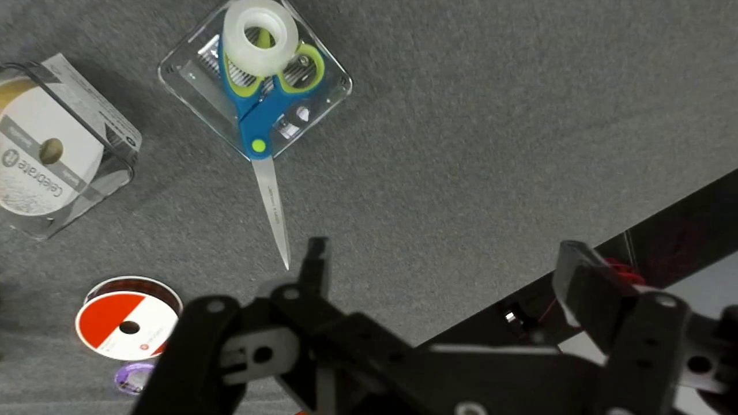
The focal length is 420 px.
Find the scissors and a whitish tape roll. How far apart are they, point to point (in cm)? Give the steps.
Scissors: pixel (260, 111), depth ≈ 31.2 cm
Whitish tape roll: pixel (255, 55), depth ≈ 30.3 cm
Offset across the image ≈ 3.8 cm
Depth offset = 31.2 - 30.3 = 0.9 cm
Distance = √(offset across the image² + depth offset²) = √(3.8² + 0.9²) = 3.9 cm
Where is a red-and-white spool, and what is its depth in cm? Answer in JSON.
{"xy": [131, 309], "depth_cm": 43.6}
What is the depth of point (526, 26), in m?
0.39
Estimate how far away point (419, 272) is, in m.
0.52
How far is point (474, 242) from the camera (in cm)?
51.4
